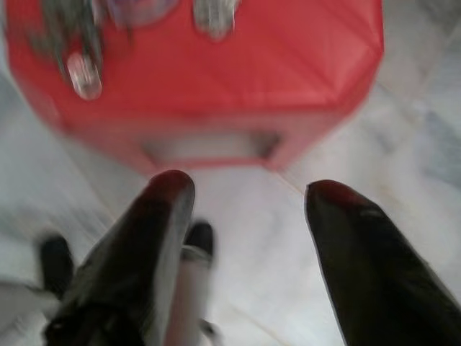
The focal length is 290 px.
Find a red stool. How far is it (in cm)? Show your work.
Pixel: (186, 100)
Edge pixels: (23, 92), (373, 78)
Size in the image = √((373 - 23)² + (92 - 78)²) = 350 px
True size ≈ 26.1 cm
Depth = focal length · true size / size in the image = 290 · 26.1 / 350 = 21.6 cm
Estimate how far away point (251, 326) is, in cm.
61.3
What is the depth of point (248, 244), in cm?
61.6
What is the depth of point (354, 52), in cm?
20.4
